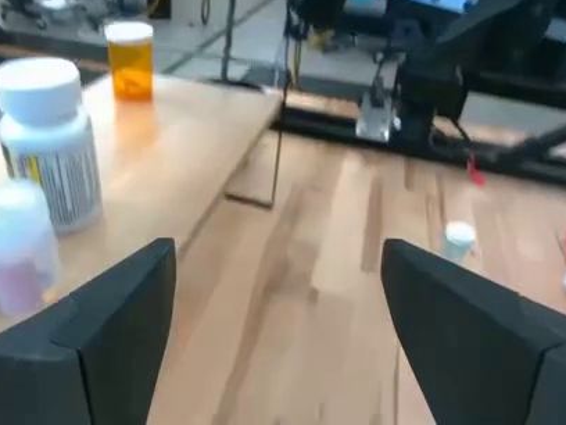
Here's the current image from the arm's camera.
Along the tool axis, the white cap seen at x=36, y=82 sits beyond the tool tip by 13.9cm.
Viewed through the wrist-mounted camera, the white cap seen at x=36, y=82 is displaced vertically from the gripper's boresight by 2.3cm up.
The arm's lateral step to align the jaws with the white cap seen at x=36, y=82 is 11.6cm left.
